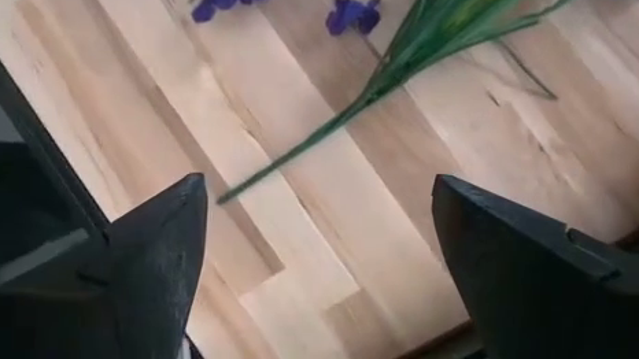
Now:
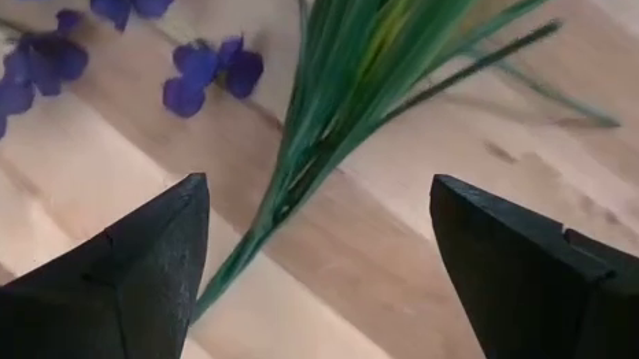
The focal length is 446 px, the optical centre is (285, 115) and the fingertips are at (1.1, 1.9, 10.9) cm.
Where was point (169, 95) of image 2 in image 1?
[331, 19]
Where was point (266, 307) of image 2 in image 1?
[335, 160]
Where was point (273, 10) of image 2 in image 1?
out of view
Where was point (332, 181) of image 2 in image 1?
[397, 93]
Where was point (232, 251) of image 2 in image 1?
[328, 121]
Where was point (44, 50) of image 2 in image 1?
out of view
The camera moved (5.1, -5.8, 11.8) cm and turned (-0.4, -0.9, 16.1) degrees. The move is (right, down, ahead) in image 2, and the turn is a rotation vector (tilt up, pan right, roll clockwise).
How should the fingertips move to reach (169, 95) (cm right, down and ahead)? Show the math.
Same point in image 1: (331, 19)
Lens distortion: small
With the camera's turn undone = (331, 19) rotated by (0.4, 0.9, -16.1) degrees = (309, 6)
Disparity in x = 309 - 169 = 140 px
Pixels from centre = 309 - 285 = 24 px
Depth = (focal length × move right - pixels from centre × move ahead) / disparity = (446 × 5.1 - 24 × 11.8) / 140 = (2274.6 - 283.2) / 140 = 1991.4 / 140 = 14.2 cm
Right of the camera = (x - centre x) × depth / focal length = (169 - 285) × 14.2 / 446 = -3.7 cm
Down from the camera = (y - centre y) × depth / focal length = (95 - 115) × 14.2 / 446 = -0.6 cm
Offset = (right, down, depth) - fingertips = (-3.7, -0.6, 14.2) - (1.1, 1.9, 10.9) = (-4.8, -2.5, 3.3) cm
If I closed now, would that point be between the fingertips? no
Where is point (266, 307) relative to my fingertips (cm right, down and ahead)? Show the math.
Same point in image 1: (335, 160)
Lens distortion: small
With the camera's turn undone = (335, 160) rotated by (0.4, 0.9, -16.1) degrees = (352, 140)
Disparity in y = 140 - 307 = -167 px
Pixels from centre = 140 - 115 = 25 px
Depth = (focal length × move down - pixels from centre × move ahead) / disparity = (446 × (-5.8) - 25 × 11.8) / (-167) = (-2586.8 - 295) / (-167) = -2881.8 / (-167) = 17.3 cm
Right of the camera = (x - centre x) × depth / focal length = (266 - 285) × 17.3 / 446 = -0.7 cm
Down from the camera = (y - centre y) × depth / focal length = (307 - 115) × 17.3 / 446 = 7.4 cm
Offset = (right, down, depth) - fingertips = (-0.7, 7.4, 17.3) - (1.1, 1.9, 10.9) = (-1.8, 5.5, 6.4) cm
If I closed now, would that point be between the fingertips? no
